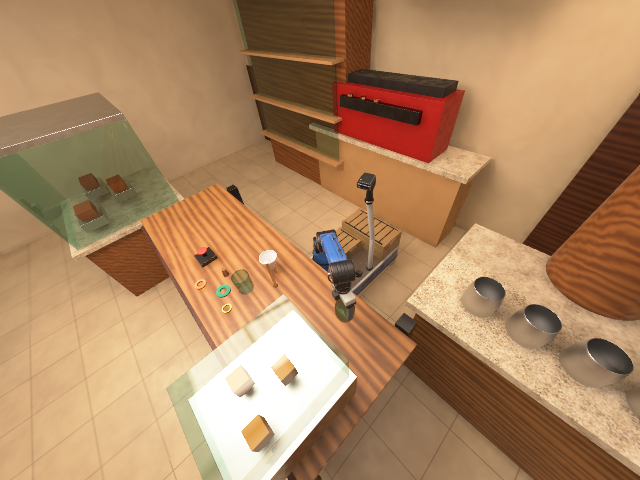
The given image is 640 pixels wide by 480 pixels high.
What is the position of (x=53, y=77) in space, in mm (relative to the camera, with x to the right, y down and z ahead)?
(-3042, -1855, 2715)

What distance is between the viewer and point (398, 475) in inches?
55.84

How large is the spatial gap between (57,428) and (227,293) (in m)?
1.781

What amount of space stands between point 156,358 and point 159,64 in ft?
12.222

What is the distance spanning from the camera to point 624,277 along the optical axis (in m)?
0.936

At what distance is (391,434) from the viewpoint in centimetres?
154.9

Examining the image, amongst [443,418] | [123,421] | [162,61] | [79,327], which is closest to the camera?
[443,418]

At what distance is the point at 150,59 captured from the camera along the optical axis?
3.181 m

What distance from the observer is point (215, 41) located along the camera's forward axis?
3559 mm

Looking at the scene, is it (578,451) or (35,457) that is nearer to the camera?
(578,451)

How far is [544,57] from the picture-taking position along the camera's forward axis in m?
1.564

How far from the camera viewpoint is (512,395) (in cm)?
109.1

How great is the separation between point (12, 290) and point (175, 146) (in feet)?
8.715

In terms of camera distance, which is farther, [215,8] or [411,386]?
[215,8]

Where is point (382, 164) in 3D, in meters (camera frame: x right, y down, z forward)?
(0.648, -0.783, 2.466)

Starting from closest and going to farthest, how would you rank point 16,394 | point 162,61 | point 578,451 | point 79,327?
point 578,451
point 16,394
point 79,327
point 162,61

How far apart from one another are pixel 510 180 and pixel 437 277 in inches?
59.19

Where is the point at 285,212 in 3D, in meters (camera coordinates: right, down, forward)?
(-0.465, -0.371, 3.205)

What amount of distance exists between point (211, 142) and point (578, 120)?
4600 millimetres

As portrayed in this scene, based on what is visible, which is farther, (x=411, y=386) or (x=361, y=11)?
(x=361, y=11)

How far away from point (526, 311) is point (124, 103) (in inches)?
184.90

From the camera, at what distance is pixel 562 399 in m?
0.886

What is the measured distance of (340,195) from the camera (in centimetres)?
330.7
